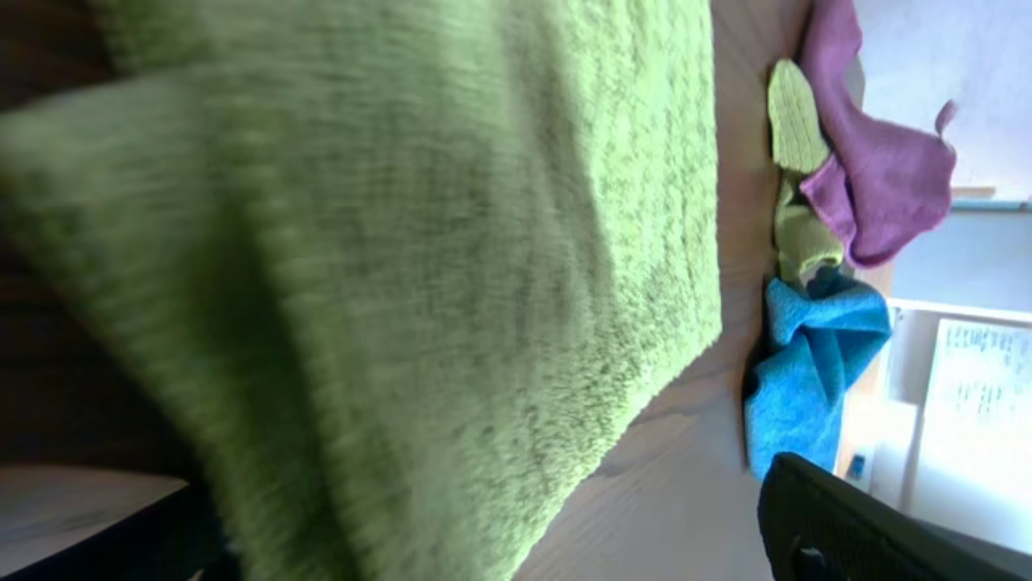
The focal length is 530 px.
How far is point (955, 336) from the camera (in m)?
2.466
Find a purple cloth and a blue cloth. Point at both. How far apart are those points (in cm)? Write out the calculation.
Purple cloth: at (876, 192), depth ≈ 35.5 cm
Blue cloth: at (829, 325), depth ≈ 41.1 cm
Difference across the image ≈ 9.4 cm
Depth difference = 41.1 − 35.5 = 5.6 cm
Straight-line distance = √(difference across the image² + depth difference²) = √(9.4² + 5.6²) = 10.9 cm
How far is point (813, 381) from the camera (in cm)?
38.7
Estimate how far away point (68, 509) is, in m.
0.072
